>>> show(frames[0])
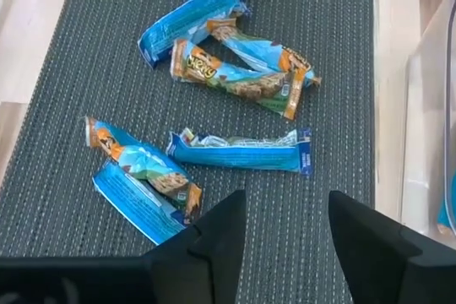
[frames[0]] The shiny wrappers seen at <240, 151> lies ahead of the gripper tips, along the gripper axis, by 13.1 cm.
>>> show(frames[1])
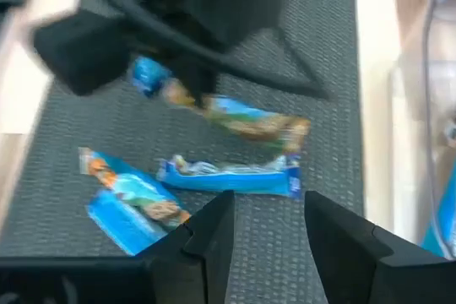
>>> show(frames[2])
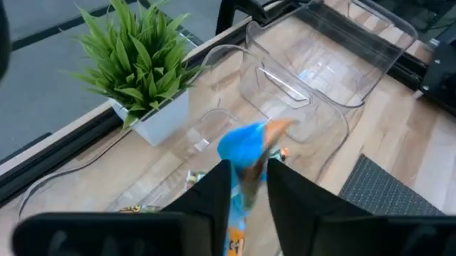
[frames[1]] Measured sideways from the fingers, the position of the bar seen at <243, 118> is 1.1 cm left.
